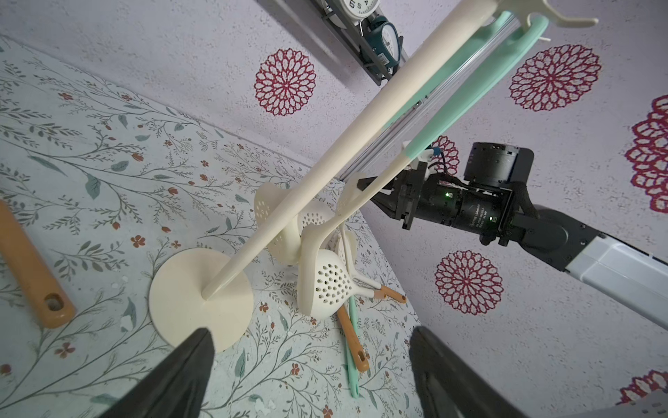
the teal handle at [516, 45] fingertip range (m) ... 0.19
